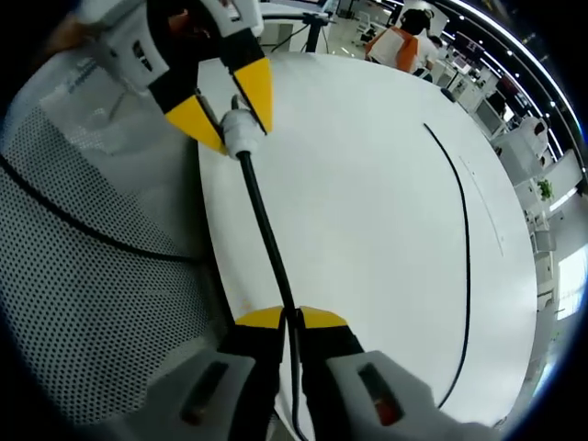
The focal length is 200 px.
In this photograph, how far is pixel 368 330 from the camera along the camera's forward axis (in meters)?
0.174

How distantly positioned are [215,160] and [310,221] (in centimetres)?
14.0

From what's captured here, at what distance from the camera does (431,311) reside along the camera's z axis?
0.190 metres

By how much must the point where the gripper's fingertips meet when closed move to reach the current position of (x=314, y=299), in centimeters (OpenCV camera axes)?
(1.6, 1.4, 5.4)

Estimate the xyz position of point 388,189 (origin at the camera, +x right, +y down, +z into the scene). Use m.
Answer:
(0.130, -0.045, 0.246)

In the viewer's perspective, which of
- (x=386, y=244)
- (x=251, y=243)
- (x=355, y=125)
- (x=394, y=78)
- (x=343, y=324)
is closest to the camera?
(x=343, y=324)

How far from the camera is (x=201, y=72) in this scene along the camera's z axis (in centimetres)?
30.4

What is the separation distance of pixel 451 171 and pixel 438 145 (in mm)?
73

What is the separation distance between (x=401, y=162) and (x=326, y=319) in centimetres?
28.8

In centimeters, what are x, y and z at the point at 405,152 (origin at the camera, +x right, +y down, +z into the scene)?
(19.6, -12.3, 28.7)

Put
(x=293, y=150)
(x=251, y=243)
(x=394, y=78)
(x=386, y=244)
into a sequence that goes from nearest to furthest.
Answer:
(x=251, y=243)
(x=386, y=244)
(x=293, y=150)
(x=394, y=78)

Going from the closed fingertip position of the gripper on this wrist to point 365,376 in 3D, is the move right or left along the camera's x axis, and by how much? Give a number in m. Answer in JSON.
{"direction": "right", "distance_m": 0.019}

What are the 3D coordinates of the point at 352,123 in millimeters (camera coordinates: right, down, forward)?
(98, -167, 288)

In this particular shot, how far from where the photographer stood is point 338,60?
419 mm

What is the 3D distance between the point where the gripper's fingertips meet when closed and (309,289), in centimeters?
5.8

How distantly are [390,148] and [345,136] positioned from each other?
8.5cm

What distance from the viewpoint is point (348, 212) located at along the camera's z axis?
22.1 cm

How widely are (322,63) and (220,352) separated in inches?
22.79

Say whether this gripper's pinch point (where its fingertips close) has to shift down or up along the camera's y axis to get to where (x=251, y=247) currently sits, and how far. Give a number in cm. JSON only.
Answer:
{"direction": "up", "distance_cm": 3.7}

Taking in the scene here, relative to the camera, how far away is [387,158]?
0.270 m

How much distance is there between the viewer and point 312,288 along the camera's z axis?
0.601ft

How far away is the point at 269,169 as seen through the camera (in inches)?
8.88

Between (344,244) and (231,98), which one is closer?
(344,244)

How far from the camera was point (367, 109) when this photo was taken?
318 mm

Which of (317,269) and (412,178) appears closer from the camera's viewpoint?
(317,269)

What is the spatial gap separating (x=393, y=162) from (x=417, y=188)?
5.7 cm

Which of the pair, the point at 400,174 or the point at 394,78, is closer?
the point at 400,174
